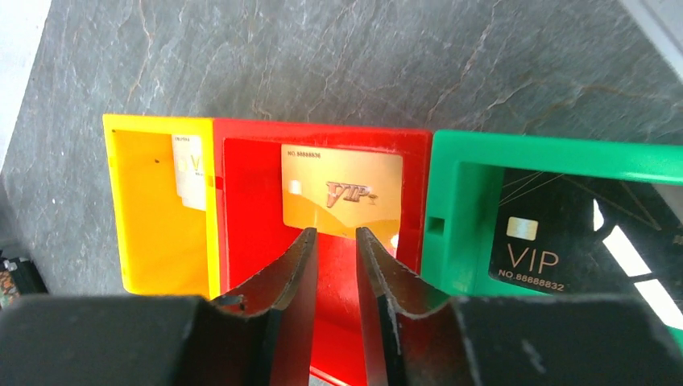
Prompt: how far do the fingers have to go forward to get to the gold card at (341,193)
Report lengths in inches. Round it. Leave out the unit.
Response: 2

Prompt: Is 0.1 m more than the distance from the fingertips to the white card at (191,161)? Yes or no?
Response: No.

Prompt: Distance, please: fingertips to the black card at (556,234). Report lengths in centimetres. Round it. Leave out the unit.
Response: 9

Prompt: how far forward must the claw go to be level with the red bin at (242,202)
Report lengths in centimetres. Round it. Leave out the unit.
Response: 4

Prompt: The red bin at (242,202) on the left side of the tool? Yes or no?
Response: Yes.

